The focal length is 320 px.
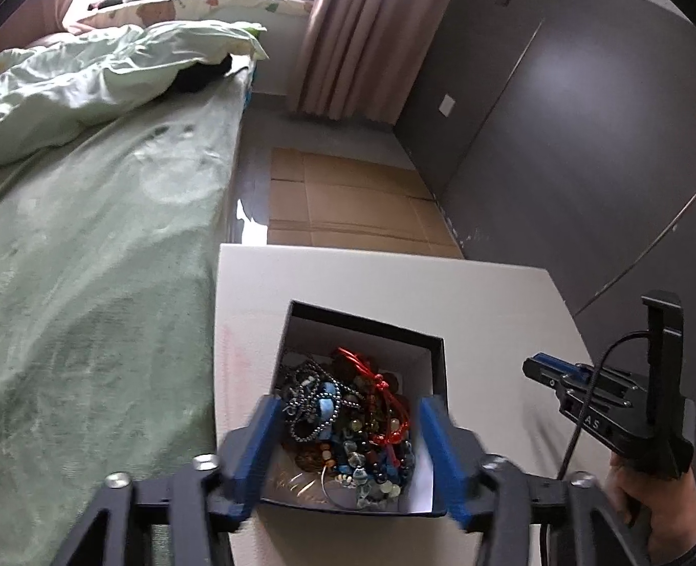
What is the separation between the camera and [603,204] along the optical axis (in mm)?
565

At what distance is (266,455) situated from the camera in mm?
82

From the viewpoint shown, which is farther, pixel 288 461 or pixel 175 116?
pixel 175 116

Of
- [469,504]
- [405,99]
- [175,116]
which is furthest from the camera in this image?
[405,99]

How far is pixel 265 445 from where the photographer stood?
0.274ft

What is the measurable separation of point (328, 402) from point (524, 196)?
0.915 meters

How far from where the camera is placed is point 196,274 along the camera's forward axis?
9.77 inches

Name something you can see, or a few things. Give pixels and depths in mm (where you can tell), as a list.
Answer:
- black box [435, 367]: 190 mm
- grey wall [602, 142]
- white table [474, 296]: 320 mm
- green sheet [80, 281]: 197 mm

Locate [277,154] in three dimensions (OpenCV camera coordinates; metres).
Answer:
(-0.284, -0.525, 1.189)

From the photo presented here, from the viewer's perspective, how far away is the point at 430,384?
0.189 m

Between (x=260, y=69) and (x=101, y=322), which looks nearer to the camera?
(x=101, y=322)

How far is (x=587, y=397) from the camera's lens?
16.4cm

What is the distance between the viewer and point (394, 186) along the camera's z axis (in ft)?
4.122

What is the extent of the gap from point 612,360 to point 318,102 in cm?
154.0

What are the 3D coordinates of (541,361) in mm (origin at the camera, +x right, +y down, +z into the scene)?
(176, 67, 242)

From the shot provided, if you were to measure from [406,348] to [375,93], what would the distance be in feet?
5.112

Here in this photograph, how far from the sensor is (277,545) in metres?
0.135

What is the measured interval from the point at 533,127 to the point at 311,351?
3.160 ft
